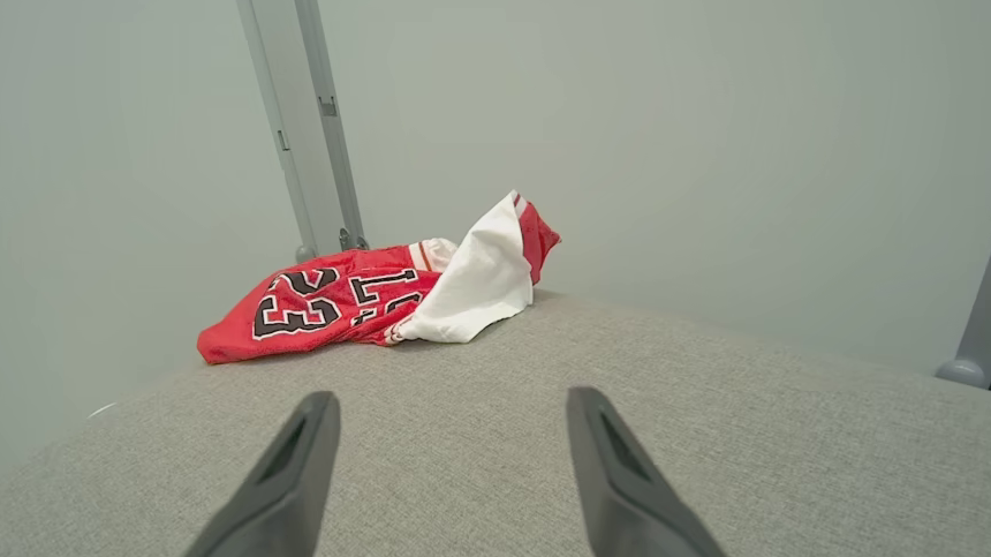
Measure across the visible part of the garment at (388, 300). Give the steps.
Physical size ≈ 31.4 cm
Edges: (208, 361), (553, 245)
Size in pixels = √((553 - 208)² + (361 - 245)²) = 364 px
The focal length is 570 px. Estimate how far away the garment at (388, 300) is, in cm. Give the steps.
Depth = focal length · physical size / size in pixels = 570 · 31.4 / 364 = 49.2 cm
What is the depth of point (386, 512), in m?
0.288
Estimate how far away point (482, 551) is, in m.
0.255
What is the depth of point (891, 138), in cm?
51.3
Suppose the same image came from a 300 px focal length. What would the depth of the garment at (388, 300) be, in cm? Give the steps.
Depth = focal length · physical size / size in pixels = 300 · 31.4 / 364 = 25.9 cm
